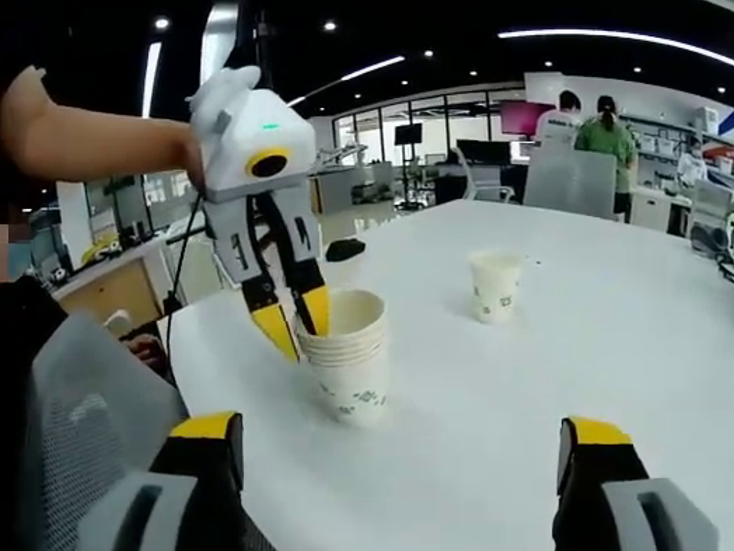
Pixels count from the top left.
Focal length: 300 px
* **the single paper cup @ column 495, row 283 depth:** 0.332 m
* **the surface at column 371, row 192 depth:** 5.404 m
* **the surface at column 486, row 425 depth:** 0.220 m
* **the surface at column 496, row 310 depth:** 0.351 m
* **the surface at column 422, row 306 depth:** 0.433 m
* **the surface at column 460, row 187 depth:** 4.173 m
